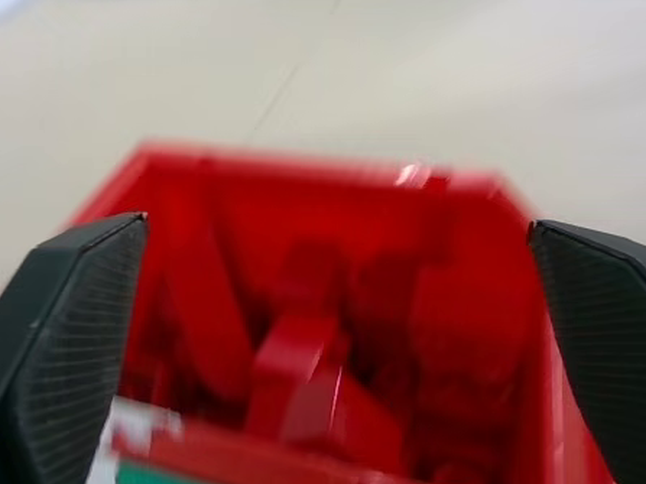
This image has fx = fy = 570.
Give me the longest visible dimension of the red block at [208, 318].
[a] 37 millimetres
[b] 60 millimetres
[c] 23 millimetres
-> b
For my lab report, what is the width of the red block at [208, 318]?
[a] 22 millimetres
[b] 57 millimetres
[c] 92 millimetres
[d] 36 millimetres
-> a
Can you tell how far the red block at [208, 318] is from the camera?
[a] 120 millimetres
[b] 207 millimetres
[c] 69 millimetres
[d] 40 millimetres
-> b
